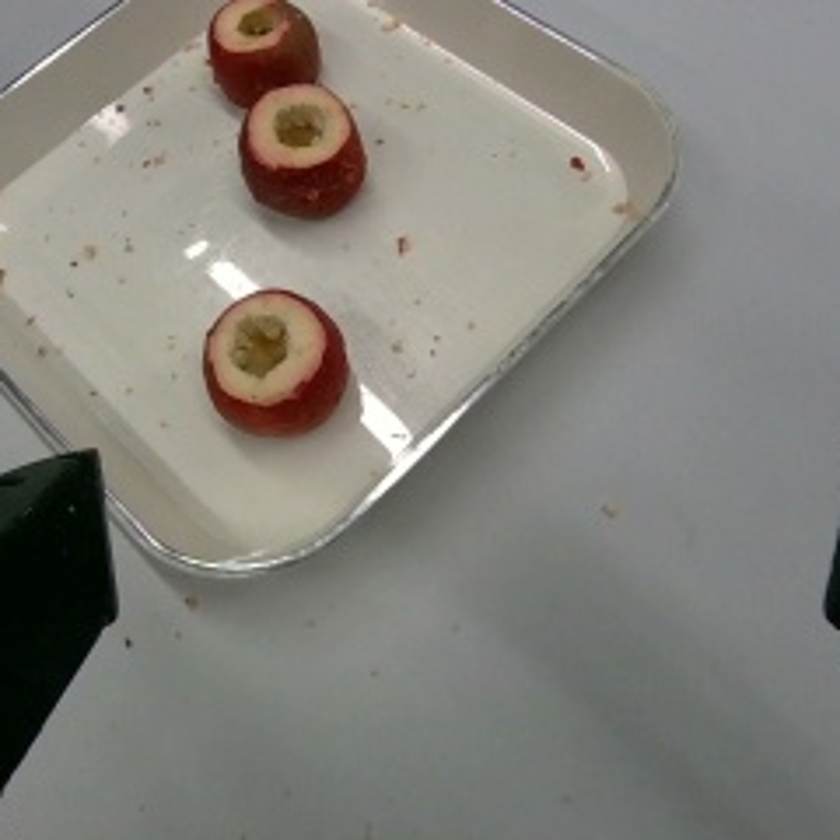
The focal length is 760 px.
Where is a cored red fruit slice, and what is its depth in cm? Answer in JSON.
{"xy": [271, 344], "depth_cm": 16.0}
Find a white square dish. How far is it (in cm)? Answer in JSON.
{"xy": [85, 236], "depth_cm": 19.6}
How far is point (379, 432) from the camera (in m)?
0.167
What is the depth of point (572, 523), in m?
0.158
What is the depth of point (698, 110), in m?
0.195
